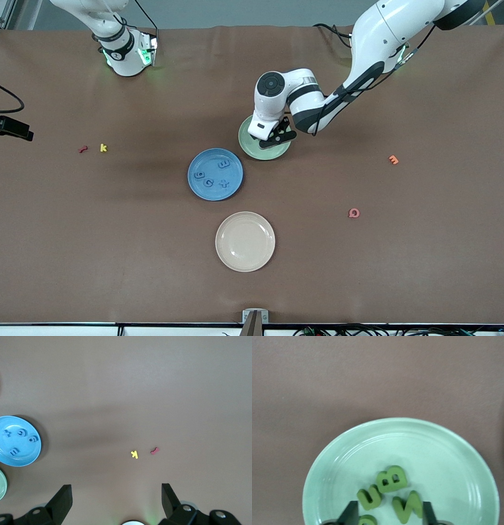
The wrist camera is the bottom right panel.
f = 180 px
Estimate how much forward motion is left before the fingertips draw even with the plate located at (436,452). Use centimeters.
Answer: 2.4 centimeters
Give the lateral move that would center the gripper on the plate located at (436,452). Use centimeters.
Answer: Right: 4.7 centimeters
